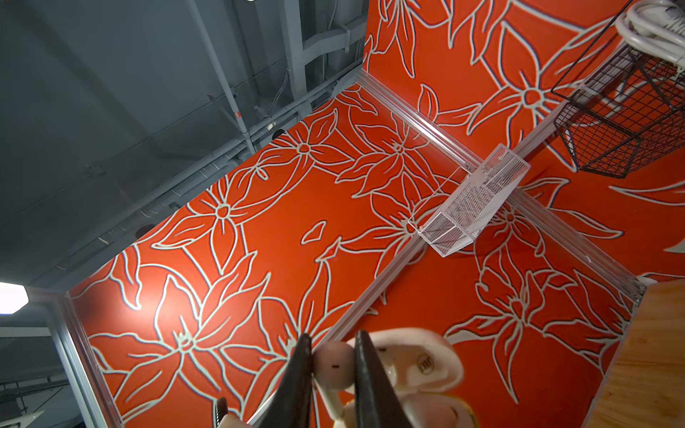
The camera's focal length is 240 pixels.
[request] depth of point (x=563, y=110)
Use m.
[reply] It's about 0.484 m away.
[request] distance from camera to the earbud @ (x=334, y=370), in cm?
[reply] About 7.3 cm from the camera.
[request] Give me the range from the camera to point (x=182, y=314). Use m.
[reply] The depth is 0.566 m.
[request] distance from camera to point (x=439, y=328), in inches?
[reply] That's 22.2 in.
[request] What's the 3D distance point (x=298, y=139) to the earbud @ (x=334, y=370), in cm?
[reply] Just about 76.4 cm.
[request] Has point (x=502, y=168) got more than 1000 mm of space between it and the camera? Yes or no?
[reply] No
